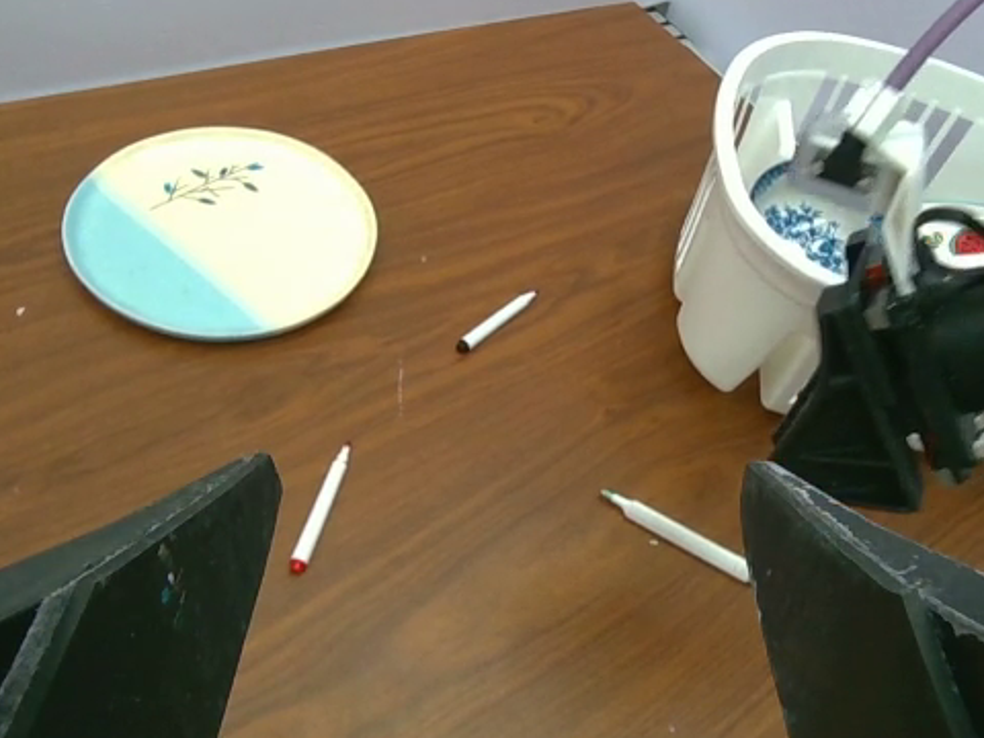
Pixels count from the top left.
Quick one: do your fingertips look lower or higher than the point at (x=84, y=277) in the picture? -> Lower
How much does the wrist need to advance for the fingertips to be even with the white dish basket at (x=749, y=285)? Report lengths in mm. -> 290
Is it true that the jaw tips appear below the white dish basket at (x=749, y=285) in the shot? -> Yes
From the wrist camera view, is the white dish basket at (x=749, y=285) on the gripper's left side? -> No
